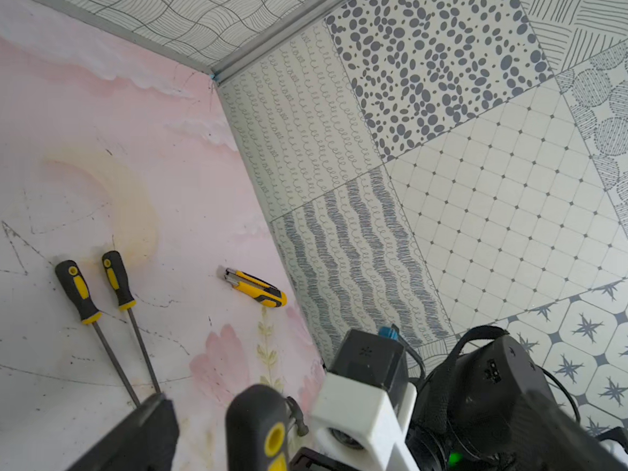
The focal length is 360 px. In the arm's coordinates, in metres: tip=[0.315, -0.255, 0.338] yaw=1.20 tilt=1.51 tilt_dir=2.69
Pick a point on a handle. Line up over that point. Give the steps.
Handle: at (258, 412)
Where the gripper would land: (274, 440)
Gap right in the image ~ -0.009 m
Gap up in the image ~ 0.002 m
Image right, in the arm's axes = (cos(yaw), sin(yaw)) = (cos(1.20), sin(1.20)) = (0.362, 0.932)
Image up, in the arm's axes = (-sin(yaw), cos(yaw)) = (-0.932, 0.362)
Move = gap right * image right + gap up * image up = -0.009 * (0.362, 0.932) + 0.002 * (-0.932, 0.362) = (-0.005, -0.008) m
New position = tip + move = (0.315, -0.255) + (-0.005, -0.008) = (0.310, -0.263) m
Length of the move = sqrt((-0.005)**2 + (-0.008)**2) = 0.009 m
Already lined up (within 0.02 m)? 0.009 < 0.02, so yes
